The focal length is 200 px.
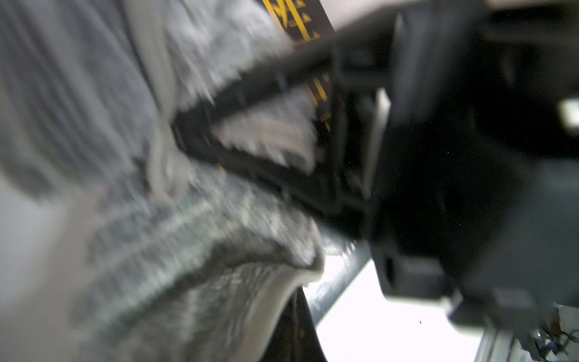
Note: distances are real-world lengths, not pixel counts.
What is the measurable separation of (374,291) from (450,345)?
0.332 ft

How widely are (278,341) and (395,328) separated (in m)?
0.128

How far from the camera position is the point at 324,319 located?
12.4 centimetres

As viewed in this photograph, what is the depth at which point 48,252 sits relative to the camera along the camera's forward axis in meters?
0.078

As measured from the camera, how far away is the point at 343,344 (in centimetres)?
12.6

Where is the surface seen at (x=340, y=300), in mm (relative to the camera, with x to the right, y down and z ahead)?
(34, 74, 131)

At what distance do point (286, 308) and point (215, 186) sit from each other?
0.060 m

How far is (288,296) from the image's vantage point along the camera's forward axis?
83mm

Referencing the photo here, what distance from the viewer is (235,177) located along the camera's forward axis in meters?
0.103

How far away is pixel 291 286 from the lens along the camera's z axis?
88 millimetres

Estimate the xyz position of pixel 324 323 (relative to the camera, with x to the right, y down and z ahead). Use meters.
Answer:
(0.022, 0.083, 0.123)

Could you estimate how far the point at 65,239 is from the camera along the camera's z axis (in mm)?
80

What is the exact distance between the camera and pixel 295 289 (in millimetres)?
88

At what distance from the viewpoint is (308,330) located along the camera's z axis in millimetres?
67

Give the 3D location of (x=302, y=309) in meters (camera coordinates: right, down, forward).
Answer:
(0.005, 0.046, 0.076)
